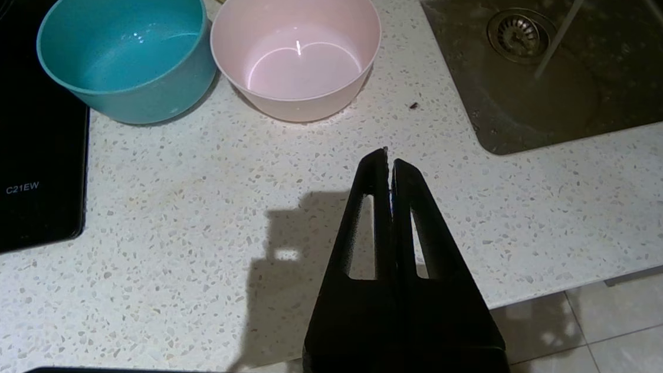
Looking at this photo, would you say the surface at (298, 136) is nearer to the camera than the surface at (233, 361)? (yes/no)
No

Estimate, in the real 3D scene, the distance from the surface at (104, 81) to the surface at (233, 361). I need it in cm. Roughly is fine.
23 centimetres

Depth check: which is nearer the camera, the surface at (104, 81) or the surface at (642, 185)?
The surface at (642, 185)

